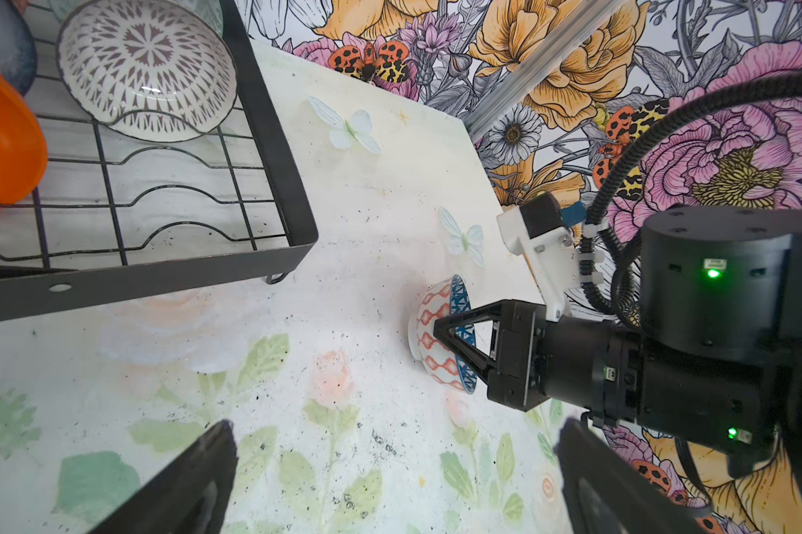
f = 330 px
If the camera swivels sideways, in which direction, right or left, does the plain orange bowl @ column 11, row 149 get centred before it is lost?
Answer: Left
Should a rope on the plain orange bowl @ column 11, row 149 be pulled rightwards to centre it in the frame?
Answer: Yes
